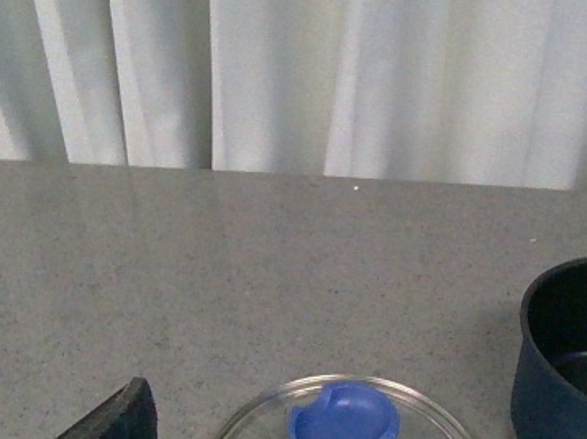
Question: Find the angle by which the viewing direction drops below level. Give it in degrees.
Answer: 27°

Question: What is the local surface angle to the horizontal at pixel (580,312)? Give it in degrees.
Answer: 88°

